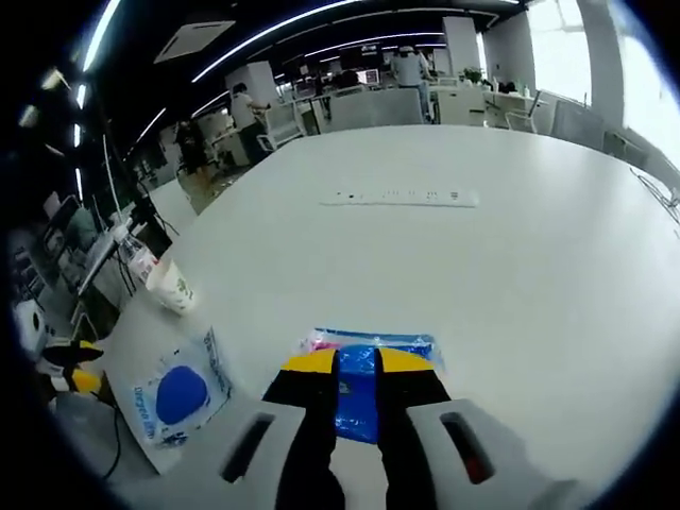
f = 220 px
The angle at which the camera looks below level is 42°.
